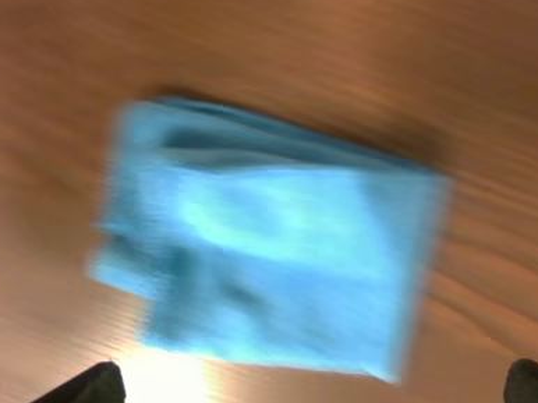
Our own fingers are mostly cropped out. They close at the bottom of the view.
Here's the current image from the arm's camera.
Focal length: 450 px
[request] In the left-right direction, how far is the blue cloth at (271,223) from the fingers?
[reply] For the blue cloth at (271,223): 1.9 cm to the left.
[request] How much more forward travel do the fingers need to be level with the blue cloth at (271,223)?
[reply] I'd say 12.8 cm.
